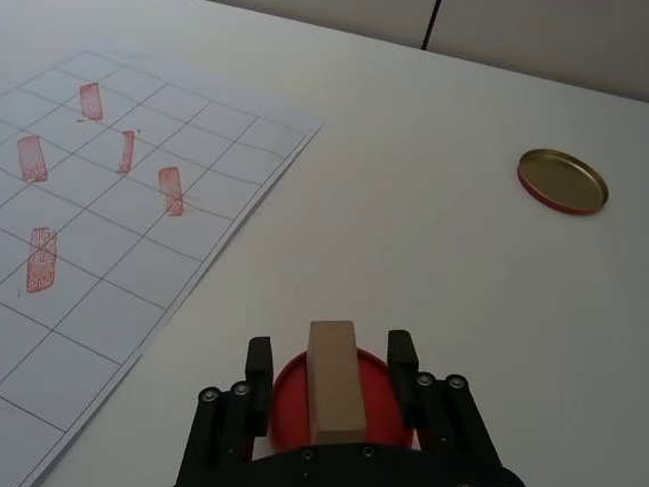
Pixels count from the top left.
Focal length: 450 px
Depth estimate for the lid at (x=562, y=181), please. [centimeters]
35.5 centimeters
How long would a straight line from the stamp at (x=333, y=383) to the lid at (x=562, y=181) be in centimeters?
28.9 centimeters
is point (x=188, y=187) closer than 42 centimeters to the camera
yes
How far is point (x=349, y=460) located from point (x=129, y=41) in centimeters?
39.1 centimeters
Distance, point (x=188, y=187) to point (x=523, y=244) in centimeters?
23.3 centimeters
